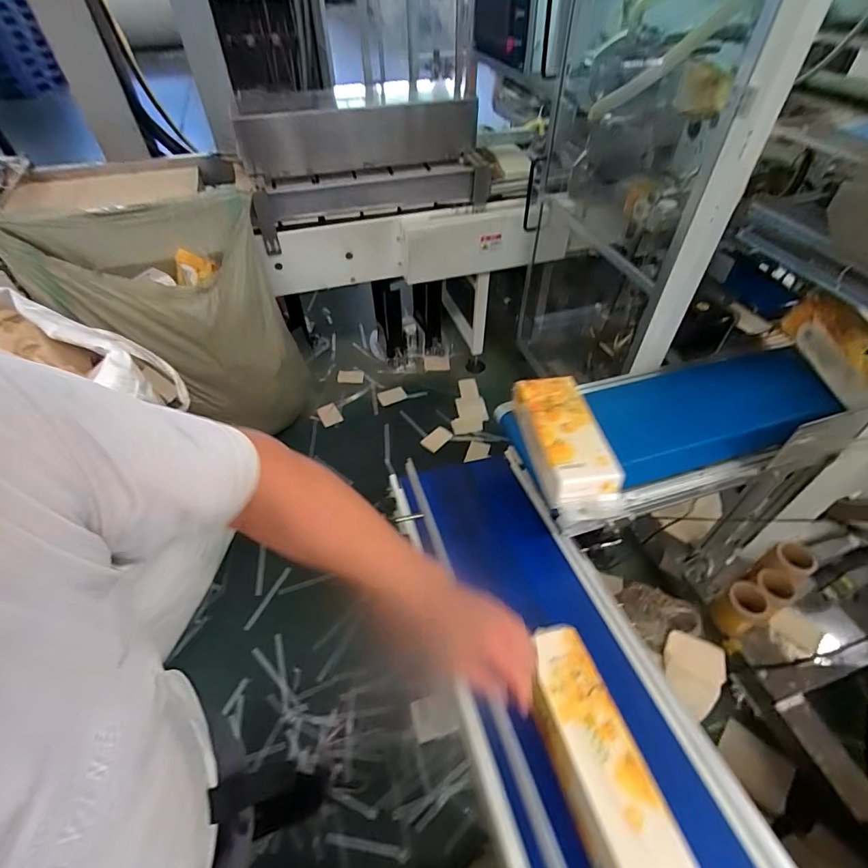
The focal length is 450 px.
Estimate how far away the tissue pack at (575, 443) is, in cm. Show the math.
Edges: (532, 379), (595, 505)
Real span ≈ 31.2 cm
Apparent span = √((595 − 532)² + (505 − 379)²) = 141 px
Distance from the camera = focal length × real span / apparent span = 450 × 31.2 / 141 = 99.6 cm
